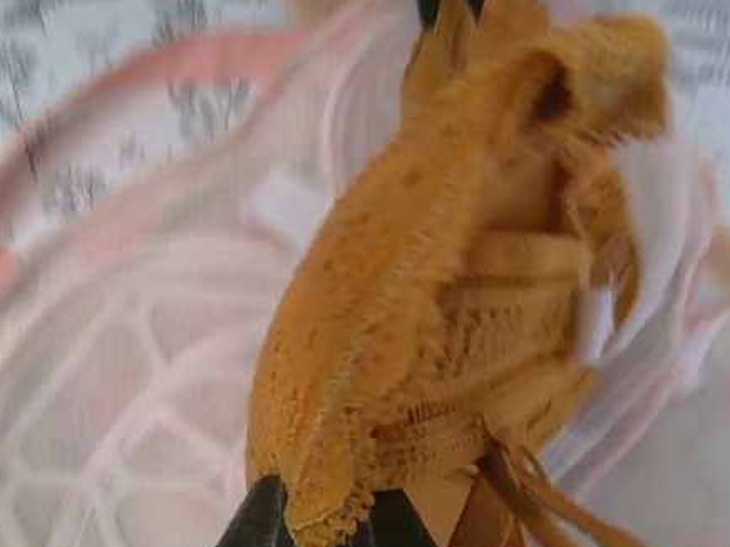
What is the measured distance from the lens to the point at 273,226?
24.2cm

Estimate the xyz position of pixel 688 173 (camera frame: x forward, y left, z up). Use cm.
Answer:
(31.6, -13.7, 4.3)

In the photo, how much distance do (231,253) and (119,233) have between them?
0.04m

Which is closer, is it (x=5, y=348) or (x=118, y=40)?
(x=5, y=348)

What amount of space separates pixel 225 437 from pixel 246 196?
8.2cm

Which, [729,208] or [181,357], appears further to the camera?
[729,208]

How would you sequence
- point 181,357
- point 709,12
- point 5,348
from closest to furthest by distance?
point 5,348 → point 181,357 → point 709,12

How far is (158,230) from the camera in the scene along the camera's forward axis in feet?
0.76

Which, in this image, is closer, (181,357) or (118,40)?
(181,357)

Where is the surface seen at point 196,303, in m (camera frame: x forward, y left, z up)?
(0.230, 0.055, -0.010)

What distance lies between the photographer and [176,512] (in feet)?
0.73

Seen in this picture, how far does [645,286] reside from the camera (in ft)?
0.94

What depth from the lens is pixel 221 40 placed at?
0.934 ft

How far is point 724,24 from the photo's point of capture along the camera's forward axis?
0.38 meters

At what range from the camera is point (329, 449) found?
77mm

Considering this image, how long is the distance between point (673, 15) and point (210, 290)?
0.934 ft

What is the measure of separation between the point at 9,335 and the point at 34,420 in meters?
0.03

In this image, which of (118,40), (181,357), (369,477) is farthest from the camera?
(118,40)

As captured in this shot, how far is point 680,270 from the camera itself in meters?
0.29

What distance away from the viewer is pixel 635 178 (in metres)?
0.29

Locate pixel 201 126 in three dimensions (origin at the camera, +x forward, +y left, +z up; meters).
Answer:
(0.271, 0.063, 0.056)

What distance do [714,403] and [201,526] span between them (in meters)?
0.20
